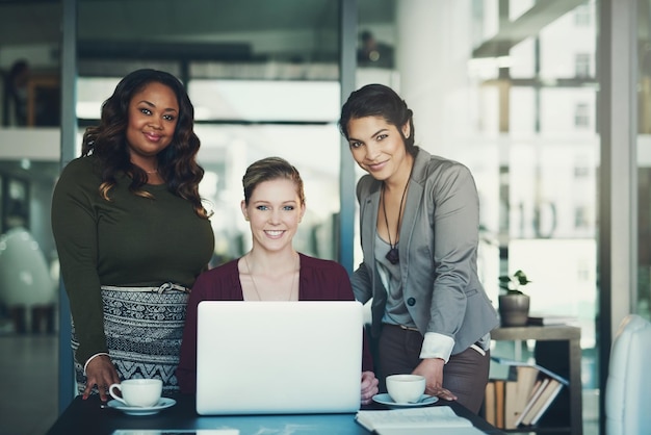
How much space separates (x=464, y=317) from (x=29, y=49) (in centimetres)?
668

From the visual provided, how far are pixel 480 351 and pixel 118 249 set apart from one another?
124cm

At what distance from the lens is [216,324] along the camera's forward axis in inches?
85.3

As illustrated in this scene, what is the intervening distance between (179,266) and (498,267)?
2074mm

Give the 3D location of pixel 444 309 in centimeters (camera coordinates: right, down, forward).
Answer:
(37, 29, 278)

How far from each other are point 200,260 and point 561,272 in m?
2.26

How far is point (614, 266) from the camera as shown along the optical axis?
14.7 feet

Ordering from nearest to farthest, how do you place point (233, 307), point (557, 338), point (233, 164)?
point (233, 307)
point (557, 338)
point (233, 164)

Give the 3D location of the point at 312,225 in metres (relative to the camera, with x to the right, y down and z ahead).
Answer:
(-0.10, 0.06, 7.04)

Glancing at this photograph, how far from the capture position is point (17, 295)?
8.13 m

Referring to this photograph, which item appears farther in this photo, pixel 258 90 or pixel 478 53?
pixel 258 90

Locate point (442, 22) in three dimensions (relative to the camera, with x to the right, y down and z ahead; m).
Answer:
(0.60, -1.00, 4.62)

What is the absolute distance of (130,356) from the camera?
298 centimetres

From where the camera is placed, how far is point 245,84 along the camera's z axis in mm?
8570

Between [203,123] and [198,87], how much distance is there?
560 mm

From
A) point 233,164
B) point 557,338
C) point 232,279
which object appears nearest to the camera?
point 232,279

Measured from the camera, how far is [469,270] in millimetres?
2879

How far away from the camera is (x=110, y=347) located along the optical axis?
2.98m

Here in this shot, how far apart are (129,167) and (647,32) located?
2.79 m

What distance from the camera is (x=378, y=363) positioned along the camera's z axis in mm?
3547

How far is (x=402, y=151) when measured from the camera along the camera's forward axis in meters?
2.99

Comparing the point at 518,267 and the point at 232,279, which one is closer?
the point at 232,279

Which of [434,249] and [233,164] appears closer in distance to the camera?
[434,249]
